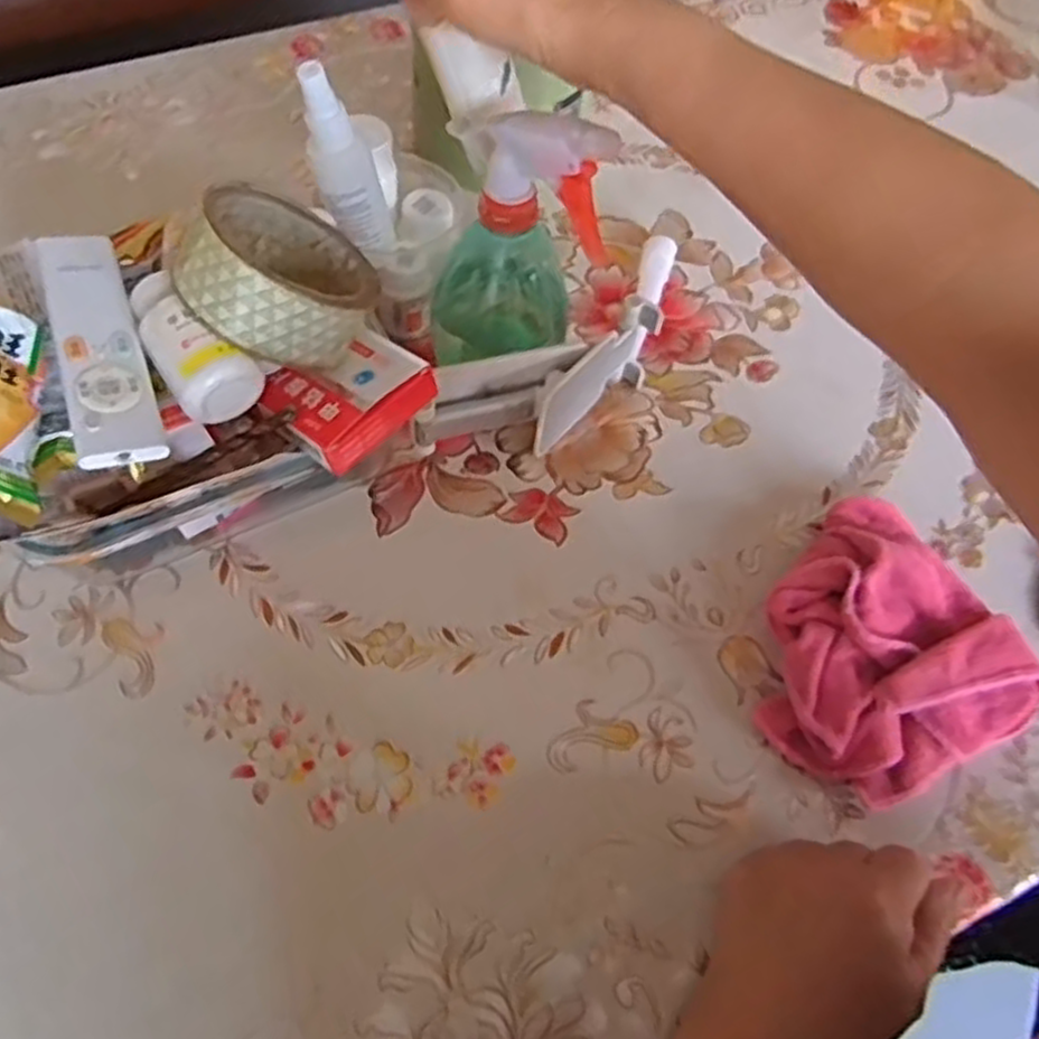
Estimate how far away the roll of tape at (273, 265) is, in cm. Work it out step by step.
Edge pixels: (175, 221), (355, 338)
True size parallel to the image plane ≈ 10.4 cm
Size in the image = √((355 − 175)² + (338 − 221)²) = 215 px
Focal length ≈ 810 px
Distance = focal length × true size ÷ size in the image = 810 × 10.4 ÷ 215 = 39.2 cm
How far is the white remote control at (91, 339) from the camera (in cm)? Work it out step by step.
Edge pixels: (74, 236), (125, 466)
True size parallel to the image plane ≈ 10.8 cm
Size in the image = √((125 − 74)² + (466 − 236)²) = 236 px
Distance = focal length × true size ÷ size in the image = 810 × 10.8 ÷ 236 = 37.1 cm
